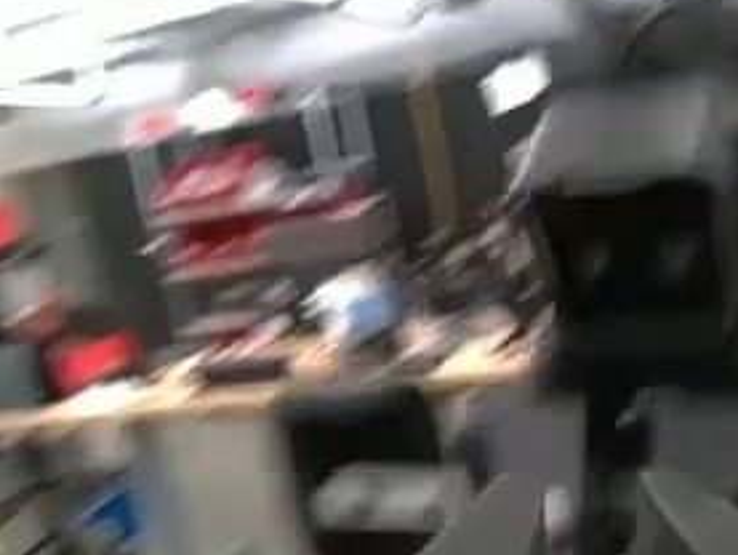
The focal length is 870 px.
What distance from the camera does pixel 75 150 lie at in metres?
5.353

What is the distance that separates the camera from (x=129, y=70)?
537.2 centimetres

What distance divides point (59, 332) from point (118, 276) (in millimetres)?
2656

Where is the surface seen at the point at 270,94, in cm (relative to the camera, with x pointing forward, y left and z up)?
(534.4, 54.6, 105.5)

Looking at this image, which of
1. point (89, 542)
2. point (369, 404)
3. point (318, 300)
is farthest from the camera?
point (89, 542)

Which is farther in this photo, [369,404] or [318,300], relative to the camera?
[318,300]

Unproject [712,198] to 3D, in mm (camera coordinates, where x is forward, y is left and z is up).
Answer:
(171, -71, 17)

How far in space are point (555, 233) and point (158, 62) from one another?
5449 mm

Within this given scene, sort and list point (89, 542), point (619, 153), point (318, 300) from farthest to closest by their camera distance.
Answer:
point (89, 542) > point (318, 300) > point (619, 153)

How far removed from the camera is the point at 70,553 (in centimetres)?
320.8

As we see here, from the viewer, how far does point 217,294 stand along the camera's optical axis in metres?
5.482

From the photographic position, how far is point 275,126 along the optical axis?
5.362m

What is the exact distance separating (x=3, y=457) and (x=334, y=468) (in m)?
3.128

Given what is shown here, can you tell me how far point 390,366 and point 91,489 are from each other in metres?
1.685

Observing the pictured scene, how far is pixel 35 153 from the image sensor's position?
5361 mm

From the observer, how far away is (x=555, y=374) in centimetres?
20.8

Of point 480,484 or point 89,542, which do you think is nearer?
point 480,484

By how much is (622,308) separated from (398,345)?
219.4 centimetres

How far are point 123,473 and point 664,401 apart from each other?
3621mm

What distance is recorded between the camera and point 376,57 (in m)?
5.225

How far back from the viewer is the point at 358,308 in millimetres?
2606

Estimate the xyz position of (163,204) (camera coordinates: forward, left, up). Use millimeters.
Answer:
(5528, 1198, 424)

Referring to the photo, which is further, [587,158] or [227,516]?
[227,516]
